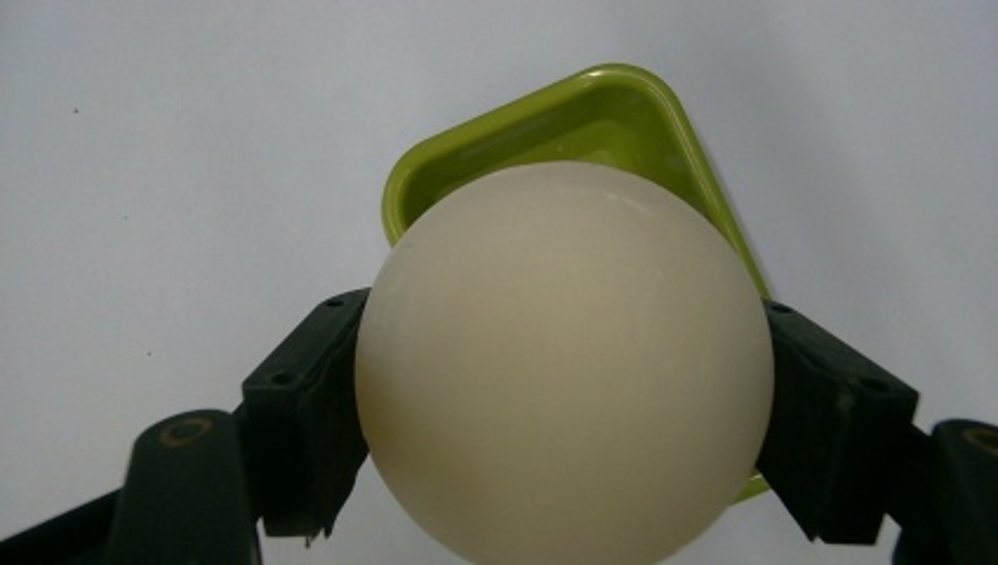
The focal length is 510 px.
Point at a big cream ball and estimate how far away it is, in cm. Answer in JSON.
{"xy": [566, 349], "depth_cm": 6.8}
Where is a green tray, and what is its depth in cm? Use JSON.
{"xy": [603, 118], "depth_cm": 16.1}
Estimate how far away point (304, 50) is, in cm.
18.9
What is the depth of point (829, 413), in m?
0.07
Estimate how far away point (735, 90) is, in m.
0.18
